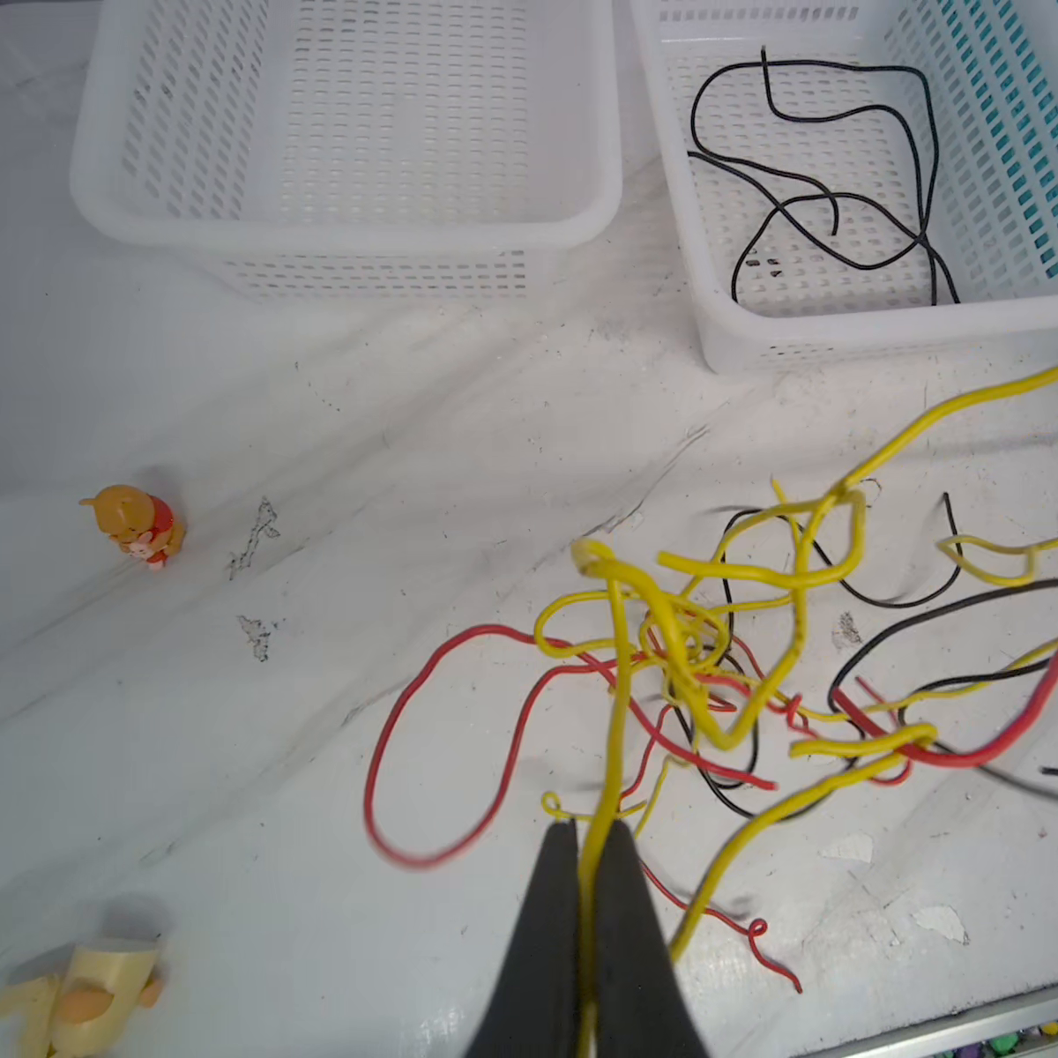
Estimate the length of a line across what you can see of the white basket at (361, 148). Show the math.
Real size ≈ 26.1 cm
Opposite edges: (74, 149), (620, 149)
Size in the image = 620 − 74 = 546 px
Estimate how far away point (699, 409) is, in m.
0.389
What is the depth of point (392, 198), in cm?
40.6
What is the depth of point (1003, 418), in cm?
40.6
